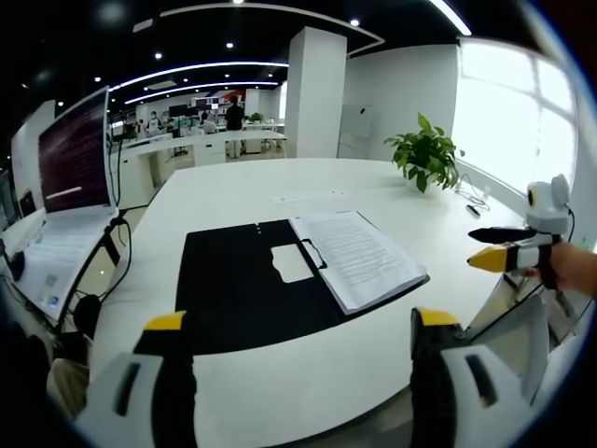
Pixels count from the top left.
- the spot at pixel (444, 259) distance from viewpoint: 0.41 metres
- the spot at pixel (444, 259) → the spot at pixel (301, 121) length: 2.74 metres
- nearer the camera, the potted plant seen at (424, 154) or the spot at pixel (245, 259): the spot at pixel (245, 259)
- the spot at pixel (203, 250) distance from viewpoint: 0.39 metres
